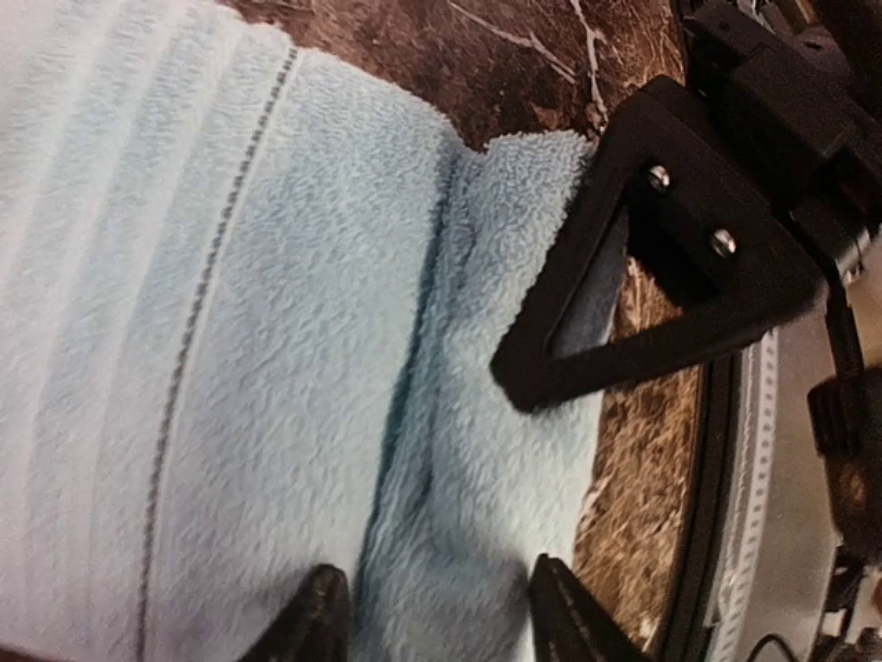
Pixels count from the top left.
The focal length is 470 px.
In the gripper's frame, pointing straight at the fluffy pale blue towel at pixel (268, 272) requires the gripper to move up.
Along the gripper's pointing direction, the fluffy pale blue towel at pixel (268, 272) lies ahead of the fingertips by 4 centimeters.
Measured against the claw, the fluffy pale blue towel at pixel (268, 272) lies left.
